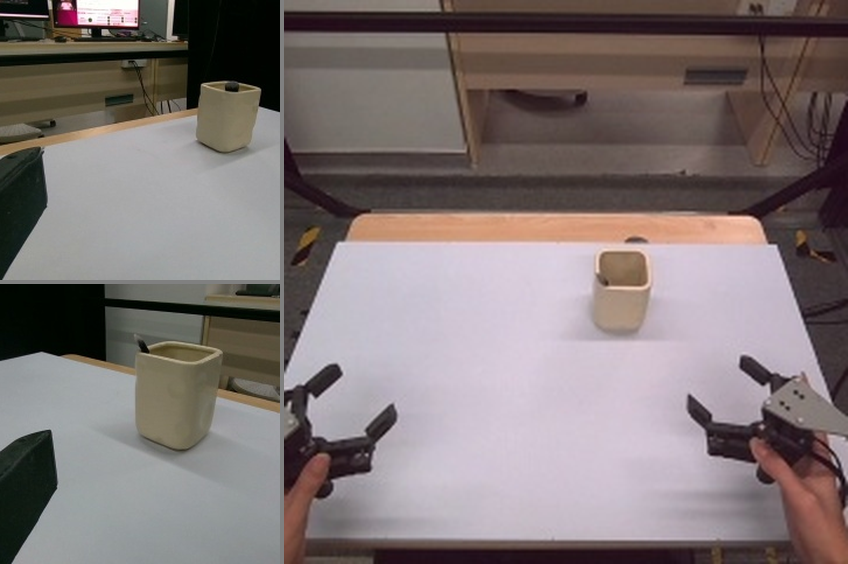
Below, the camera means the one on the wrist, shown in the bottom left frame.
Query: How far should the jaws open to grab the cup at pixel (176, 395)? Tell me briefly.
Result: A grasp on the cup at pixel (176, 395) requires a jaw opening of about 9.5 centimeters.
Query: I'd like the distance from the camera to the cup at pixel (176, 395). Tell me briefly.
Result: The cup at pixel (176, 395) is at a depth of 26.0 centimeters.
